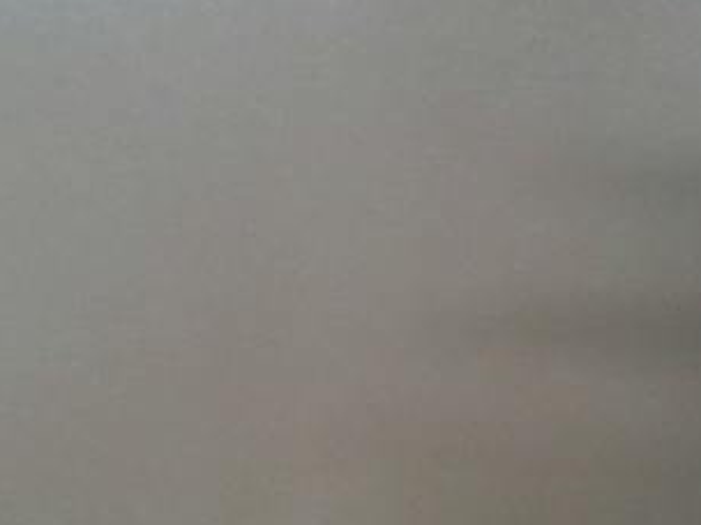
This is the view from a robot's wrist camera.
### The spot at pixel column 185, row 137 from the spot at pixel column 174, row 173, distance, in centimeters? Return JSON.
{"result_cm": 2.7}

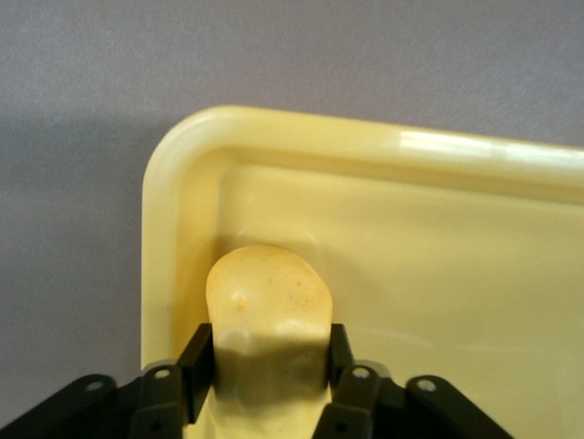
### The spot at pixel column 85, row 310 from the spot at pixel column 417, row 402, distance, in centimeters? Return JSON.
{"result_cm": 17.0}

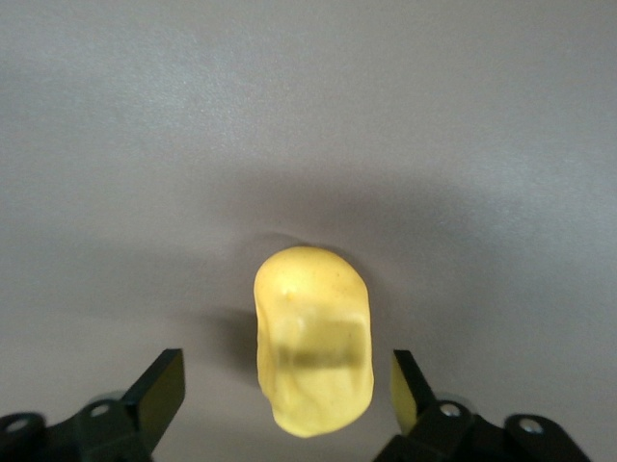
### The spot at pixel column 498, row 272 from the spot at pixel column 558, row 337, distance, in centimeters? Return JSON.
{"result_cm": 5.3}

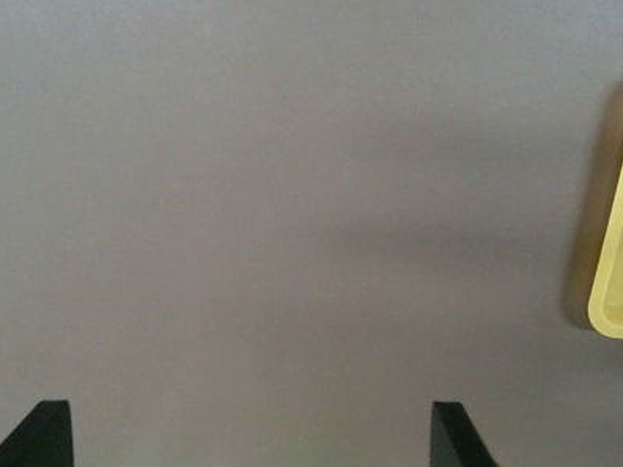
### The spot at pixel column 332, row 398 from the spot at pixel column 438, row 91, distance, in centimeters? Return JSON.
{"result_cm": 33.5}

